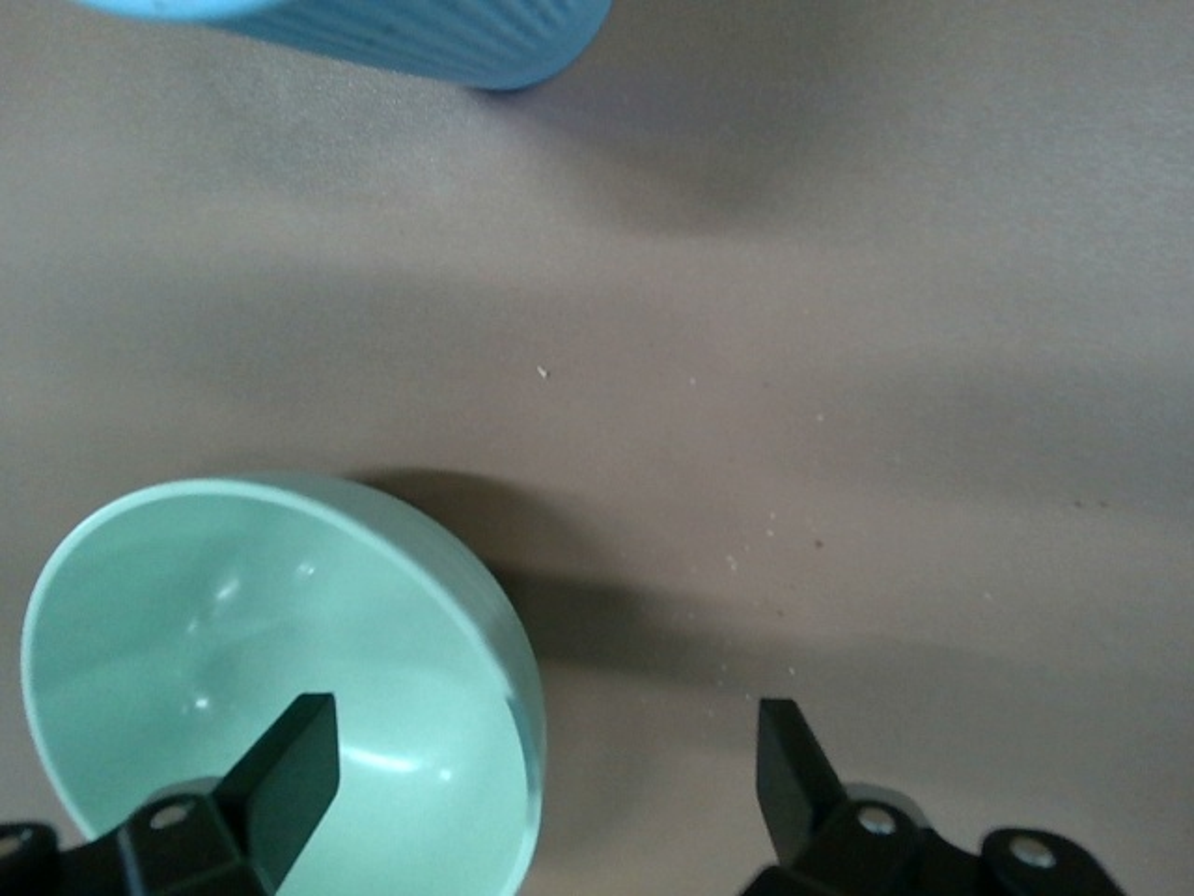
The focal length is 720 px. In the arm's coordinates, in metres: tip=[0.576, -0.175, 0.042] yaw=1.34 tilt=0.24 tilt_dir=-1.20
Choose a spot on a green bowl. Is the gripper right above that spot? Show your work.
Green bowl: pixel (206, 602)
Spot straight below the gripper: (554, 713)
Gap right in the image ≈ -0.117 m
Gap up in the image ≈ 0.002 m
Image right, in the arm's axes = (cos(yaw), sin(yaw)) = (cos(1.34), sin(1.34)) = (0.229, 0.973)
Image up, in the arm's axes = (-sin(yaw), cos(yaw)) = (-0.973, 0.229)
Move = gap right * image right + gap up * image up = -0.117 * (0.229, 0.973) + 0.002 * (-0.973, 0.229) = (-0.029, -0.113) m
New position = tip + move = (0.576, -0.175) + (-0.029, -0.113) = (0.547, -0.288) m
Length of the move = sqrt((-0.029)^2 + (-0.113)^2) = 0.117 m
Lined up (within 0.02 m)? 0.117 >= 0.02, so no
